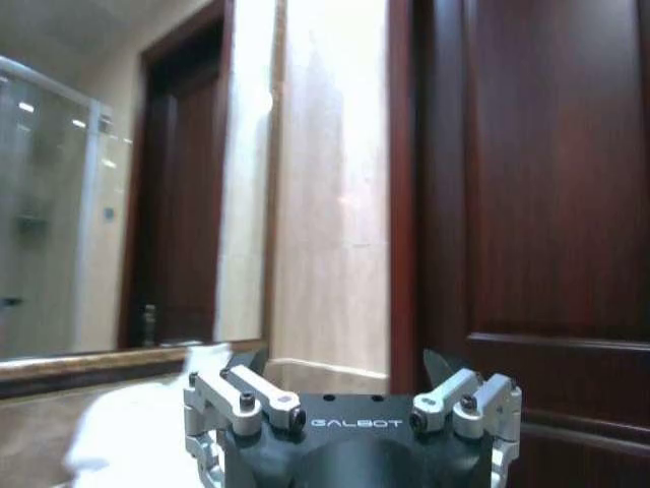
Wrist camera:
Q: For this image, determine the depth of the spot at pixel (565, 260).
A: 32.3 inches
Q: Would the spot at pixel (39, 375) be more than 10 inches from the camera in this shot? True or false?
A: true
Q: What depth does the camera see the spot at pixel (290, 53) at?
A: 48.9 inches
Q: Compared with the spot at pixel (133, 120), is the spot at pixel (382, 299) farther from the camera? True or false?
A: false
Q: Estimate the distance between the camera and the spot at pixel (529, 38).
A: 36.3 inches
